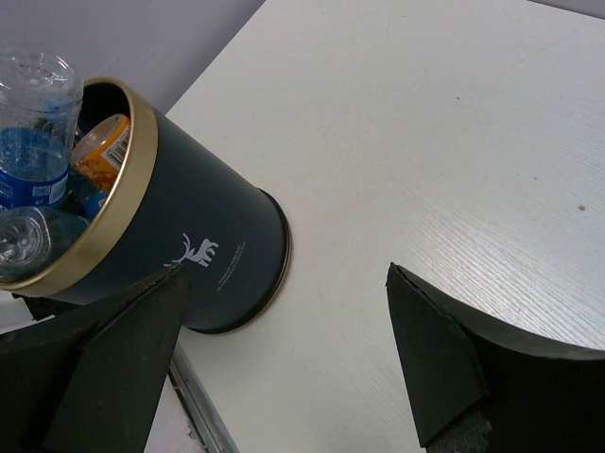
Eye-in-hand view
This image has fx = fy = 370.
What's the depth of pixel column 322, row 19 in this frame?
Close to 26.6 in.
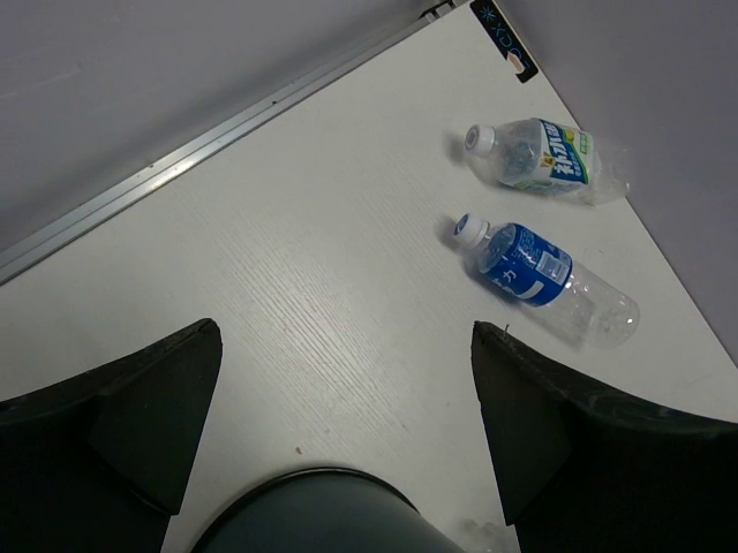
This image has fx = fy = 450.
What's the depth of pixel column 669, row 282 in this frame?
Close to 22.5 in.
